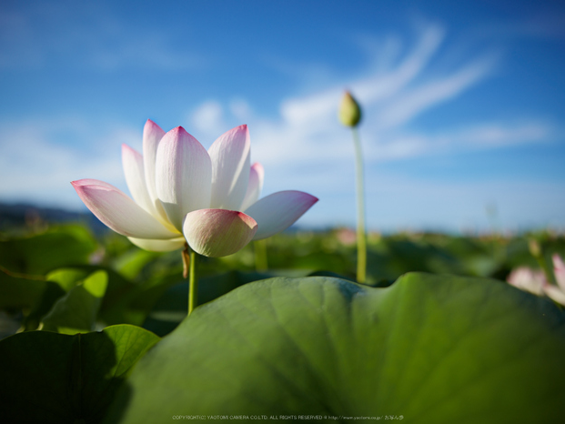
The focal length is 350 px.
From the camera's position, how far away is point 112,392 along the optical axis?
1.07 feet

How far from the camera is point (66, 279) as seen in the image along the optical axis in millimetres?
659

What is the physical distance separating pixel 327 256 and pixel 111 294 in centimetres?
83

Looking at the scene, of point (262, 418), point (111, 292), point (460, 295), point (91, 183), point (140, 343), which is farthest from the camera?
point (111, 292)

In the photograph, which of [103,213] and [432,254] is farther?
[432,254]

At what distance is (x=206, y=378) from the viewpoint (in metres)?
0.25

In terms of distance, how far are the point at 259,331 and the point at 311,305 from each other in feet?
0.17

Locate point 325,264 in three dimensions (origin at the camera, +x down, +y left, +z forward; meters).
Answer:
(0.21, -0.17, 1.39)

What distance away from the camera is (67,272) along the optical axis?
657mm

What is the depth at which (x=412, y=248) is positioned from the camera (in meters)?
1.69

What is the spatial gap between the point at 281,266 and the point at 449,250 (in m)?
1.44

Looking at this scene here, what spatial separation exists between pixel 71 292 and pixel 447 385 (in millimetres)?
447

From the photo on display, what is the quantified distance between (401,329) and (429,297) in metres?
0.04

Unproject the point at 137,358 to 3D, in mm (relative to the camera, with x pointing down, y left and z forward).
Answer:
(140, 138, 339)

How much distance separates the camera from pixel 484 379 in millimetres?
234

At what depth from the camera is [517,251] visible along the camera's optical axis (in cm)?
199

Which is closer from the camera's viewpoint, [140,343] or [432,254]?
[140,343]

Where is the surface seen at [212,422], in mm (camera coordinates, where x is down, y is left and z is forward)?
(138, 46, 233)

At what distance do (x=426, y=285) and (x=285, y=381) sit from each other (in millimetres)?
138

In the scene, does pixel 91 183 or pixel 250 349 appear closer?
pixel 250 349

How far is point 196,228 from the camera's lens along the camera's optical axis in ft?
1.16

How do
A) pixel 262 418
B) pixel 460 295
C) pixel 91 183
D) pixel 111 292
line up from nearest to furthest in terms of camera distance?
1. pixel 262 418
2. pixel 460 295
3. pixel 91 183
4. pixel 111 292

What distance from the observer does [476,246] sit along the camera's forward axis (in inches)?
99.1
